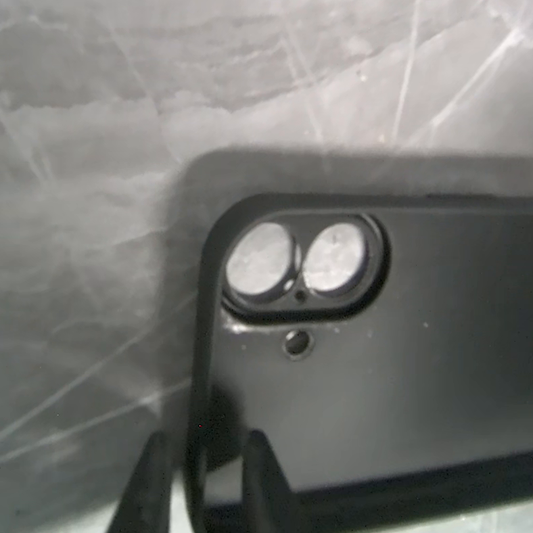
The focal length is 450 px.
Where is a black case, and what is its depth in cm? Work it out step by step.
Location: (495, 379)
Opposite edges: (459, 512), (462, 197)
Apparent span = sqrt((462 - 459)**2 + (512 - 197)**2) = 315 px
Physical span ~ 7.8 cm
Distance from the camera = focal length * physical span / apparent span = 450 * 7.8 / 315 = 11.1 cm
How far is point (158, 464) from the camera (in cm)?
8.2
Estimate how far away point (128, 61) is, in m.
0.083
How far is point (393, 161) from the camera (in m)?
0.101
